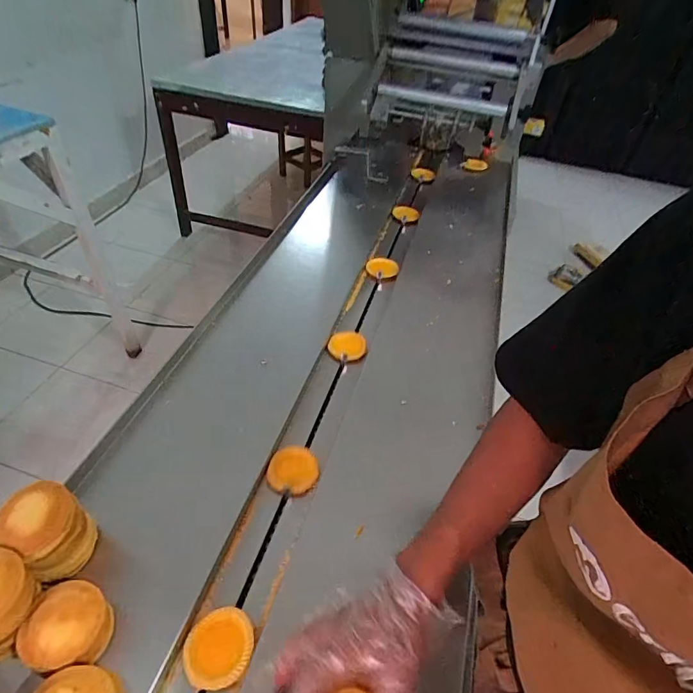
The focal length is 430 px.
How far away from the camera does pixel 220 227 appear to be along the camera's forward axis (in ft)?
7.24

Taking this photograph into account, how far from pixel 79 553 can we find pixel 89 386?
1.23 m

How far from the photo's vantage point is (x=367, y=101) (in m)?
1.22

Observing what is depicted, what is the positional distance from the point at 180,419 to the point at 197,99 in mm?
1385

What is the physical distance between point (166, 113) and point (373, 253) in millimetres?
1356

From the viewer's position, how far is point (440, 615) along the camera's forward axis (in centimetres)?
39.0

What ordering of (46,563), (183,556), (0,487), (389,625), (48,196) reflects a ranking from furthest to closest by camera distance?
(0,487)
(48,196)
(183,556)
(46,563)
(389,625)

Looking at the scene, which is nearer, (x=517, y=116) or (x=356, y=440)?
(x=356, y=440)

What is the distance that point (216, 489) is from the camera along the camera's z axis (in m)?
0.79

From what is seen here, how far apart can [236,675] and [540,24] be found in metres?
1.63

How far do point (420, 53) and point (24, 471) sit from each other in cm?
174.1

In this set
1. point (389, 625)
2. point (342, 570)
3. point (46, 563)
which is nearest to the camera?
point (389, 625)

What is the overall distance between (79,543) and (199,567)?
1.135 feet

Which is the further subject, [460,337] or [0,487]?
[0,487]

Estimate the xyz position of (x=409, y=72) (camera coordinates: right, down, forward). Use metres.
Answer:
(0.210, -0.912, 1.439)

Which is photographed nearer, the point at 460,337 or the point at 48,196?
the point at 460,337

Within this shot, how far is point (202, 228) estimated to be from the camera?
2.23 meters

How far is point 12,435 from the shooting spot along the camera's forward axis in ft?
4.49

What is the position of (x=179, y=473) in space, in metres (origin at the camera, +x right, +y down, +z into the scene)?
(-0.289, 0.219, 0.747)

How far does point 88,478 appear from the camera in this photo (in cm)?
65.0

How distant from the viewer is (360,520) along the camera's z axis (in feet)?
1.89

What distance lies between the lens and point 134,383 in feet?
5.17

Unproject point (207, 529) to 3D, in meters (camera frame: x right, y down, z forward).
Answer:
(-0.249, 0.328, 0.776)
